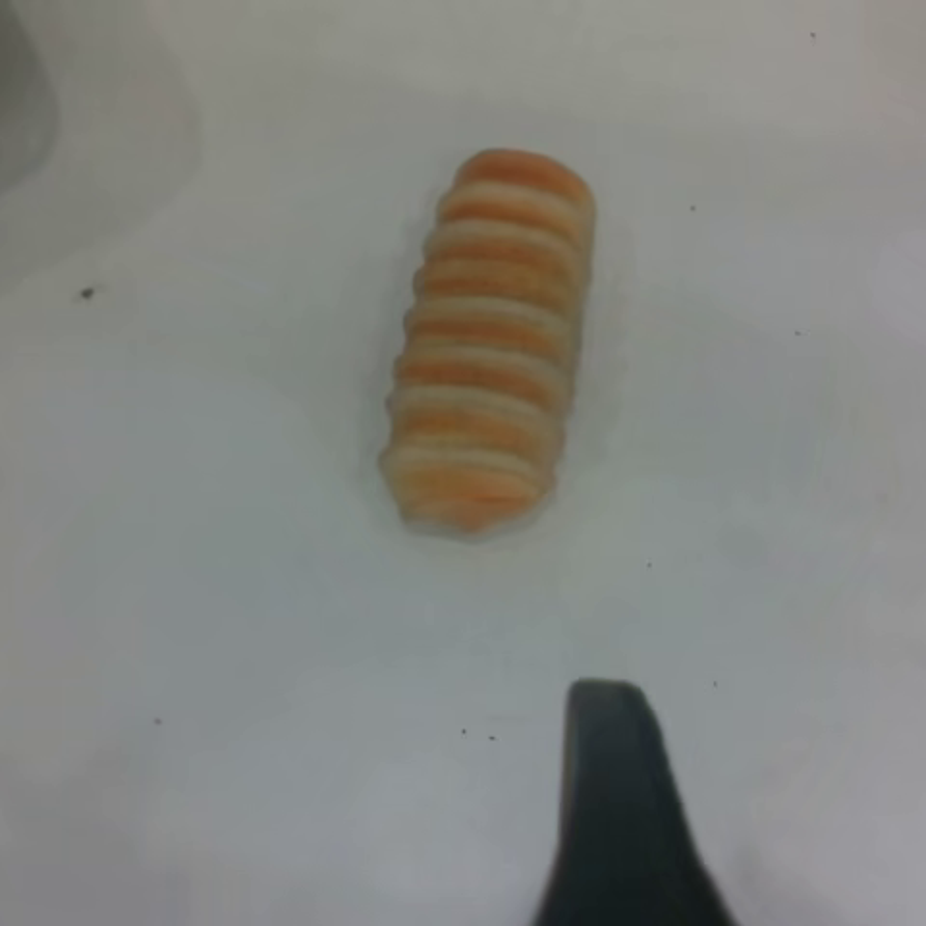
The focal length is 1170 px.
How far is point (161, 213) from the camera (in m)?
0.479
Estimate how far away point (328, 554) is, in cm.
42.6
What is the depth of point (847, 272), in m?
0.450
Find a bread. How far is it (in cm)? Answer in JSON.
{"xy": [481, 396], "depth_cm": 39.6}
